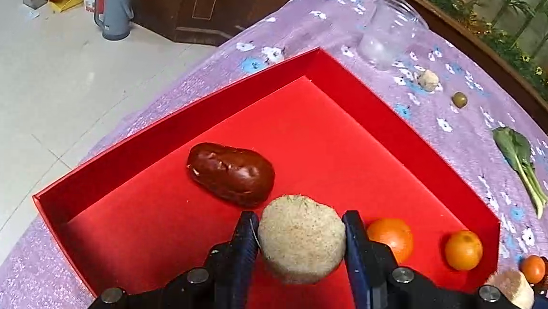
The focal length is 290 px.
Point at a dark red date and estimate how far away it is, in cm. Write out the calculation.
Pixel: (230, 174)
Edge pixels: (188, 155), (272, 189)
Span in the image = √((272 − 188)² + (189 − 155)²) = 91 px
Real span ≈ 4.7 cm
Distance = focal length × real span ÷ span in the image = 290 × 4.7 ÷ 91 = 15.0 cm
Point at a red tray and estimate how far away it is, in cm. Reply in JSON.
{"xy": [254, 88], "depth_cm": 19.7}
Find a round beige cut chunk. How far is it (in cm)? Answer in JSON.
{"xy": [301, 250], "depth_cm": 10.1}
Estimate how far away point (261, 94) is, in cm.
21.5
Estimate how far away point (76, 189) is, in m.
0.10
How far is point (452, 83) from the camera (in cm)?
47.4
